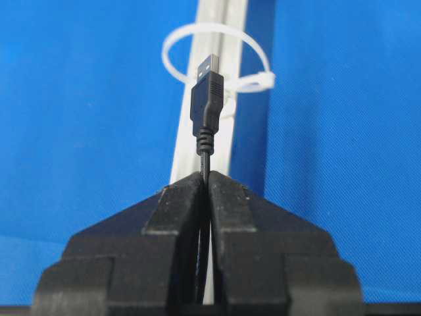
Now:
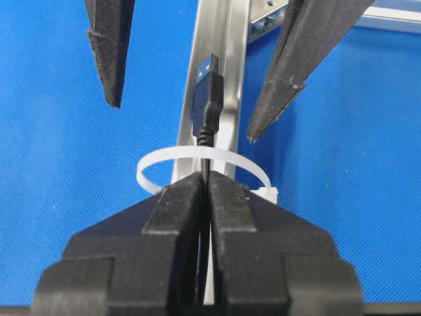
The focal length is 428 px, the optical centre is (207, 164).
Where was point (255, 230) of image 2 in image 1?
on the gripper
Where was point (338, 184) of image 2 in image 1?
[325, 89]
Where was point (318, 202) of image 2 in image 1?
[308, 102]
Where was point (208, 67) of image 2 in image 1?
moved
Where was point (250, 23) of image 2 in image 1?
out of view
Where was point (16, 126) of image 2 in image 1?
[55, 43]
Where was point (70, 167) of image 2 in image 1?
[101, 75]
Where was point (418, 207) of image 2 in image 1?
[391, 107]
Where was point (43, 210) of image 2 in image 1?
[80, 106]
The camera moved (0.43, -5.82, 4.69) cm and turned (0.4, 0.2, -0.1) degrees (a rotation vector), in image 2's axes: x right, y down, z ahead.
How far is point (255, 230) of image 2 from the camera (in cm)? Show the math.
In image 1: it moves with the camera, so can't triangulate
Depth: about 9.8 cm
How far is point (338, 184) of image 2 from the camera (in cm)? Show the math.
In image 1: (325, 89)
Lens distortion: small
Without the rotation = (325, 89) rotated by (-0.4, -0.2, 0.1) degrees = (323, 92)
Parallax in y = 92 - 184 = -92 px
Pixels from centre = 92 - 164 = -72 px
Depth = (focal length * move down - pixels from centre * move ahead) / parallax = (428 * (-5.82) - (-72) * 4.69) / (-92) = (-2490.96 - (-337.68)) / (-92) = -2153.28 / (-92) = 23.4 cm
